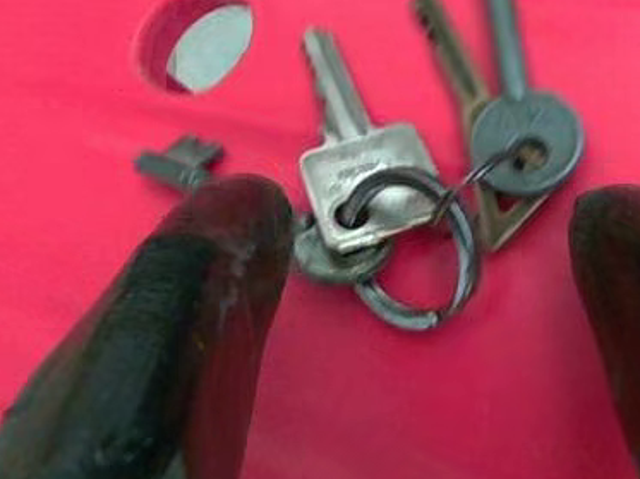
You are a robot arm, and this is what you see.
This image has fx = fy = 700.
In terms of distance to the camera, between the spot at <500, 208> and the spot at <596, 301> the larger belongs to the spot at <500, 208>.
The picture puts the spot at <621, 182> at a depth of 112 millimeters.
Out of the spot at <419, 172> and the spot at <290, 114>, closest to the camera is the spot at <419, 172>.
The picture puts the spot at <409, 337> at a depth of 121 millimeters.
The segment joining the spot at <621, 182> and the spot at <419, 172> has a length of 35 millimeters.
